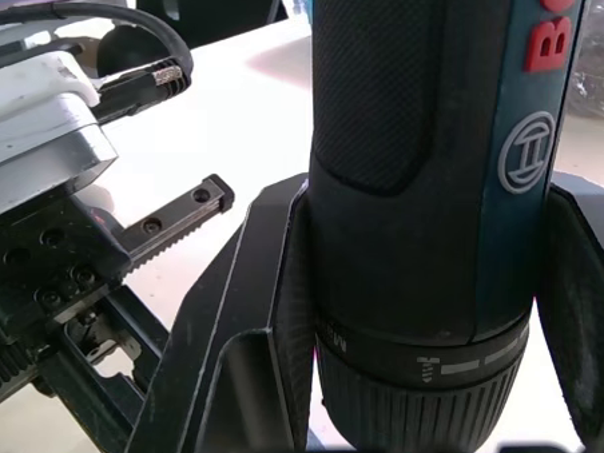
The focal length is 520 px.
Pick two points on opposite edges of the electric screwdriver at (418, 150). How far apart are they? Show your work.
Actual size ≈ 3.2 cm
Edge pixels: (312, 149), (553, 153)
Apparent size = sqrt((553 - 312)^2 + (153 - 149)^2) = 241 px
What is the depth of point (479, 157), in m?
0.063
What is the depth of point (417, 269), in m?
0.070
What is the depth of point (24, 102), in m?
0.100
